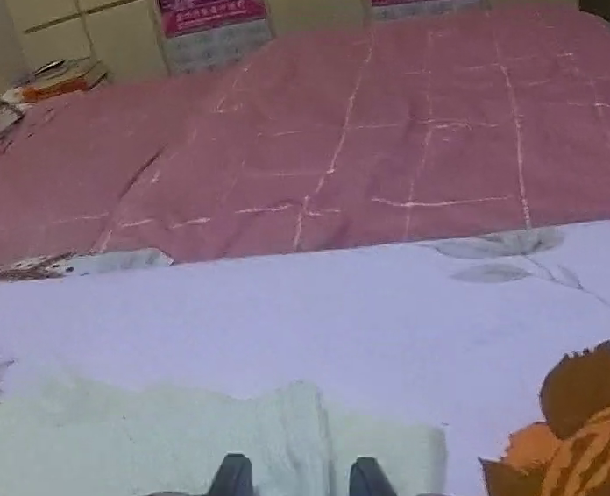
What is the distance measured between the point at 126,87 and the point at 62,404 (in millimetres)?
1830

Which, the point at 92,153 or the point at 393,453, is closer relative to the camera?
the point at 393,453

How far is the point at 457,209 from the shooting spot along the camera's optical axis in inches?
31.54

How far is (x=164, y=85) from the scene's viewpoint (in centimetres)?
178.9

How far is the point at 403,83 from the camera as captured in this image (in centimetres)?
125.5

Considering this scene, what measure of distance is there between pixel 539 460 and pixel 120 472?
117 mm

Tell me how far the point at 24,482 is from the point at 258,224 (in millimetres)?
697

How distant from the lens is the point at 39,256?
1.003 m

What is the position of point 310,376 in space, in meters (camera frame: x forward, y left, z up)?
(0.219, -0.002, -0.043)

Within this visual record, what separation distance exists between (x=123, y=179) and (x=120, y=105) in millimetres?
571

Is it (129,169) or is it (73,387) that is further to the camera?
(129,169)

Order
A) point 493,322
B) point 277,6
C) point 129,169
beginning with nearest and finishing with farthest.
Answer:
1. point 493,322
2. point 129,169
3. point 277,6

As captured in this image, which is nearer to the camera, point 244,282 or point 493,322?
point 493,322

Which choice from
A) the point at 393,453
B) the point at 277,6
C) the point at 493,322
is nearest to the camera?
the point at 393,453

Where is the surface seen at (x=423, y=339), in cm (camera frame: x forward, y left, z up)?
(22.2, -4.1, -3.1)

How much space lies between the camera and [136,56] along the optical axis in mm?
2392

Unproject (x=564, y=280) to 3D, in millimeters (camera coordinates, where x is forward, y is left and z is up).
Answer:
(230, -96, -11)

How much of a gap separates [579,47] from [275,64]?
70.1cm

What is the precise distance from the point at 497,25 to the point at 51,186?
1.124m

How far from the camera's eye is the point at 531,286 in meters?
0.232

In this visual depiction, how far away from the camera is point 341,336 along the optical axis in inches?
9.19

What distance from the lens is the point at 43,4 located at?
7.573 ft

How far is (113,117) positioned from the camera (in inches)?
64.33
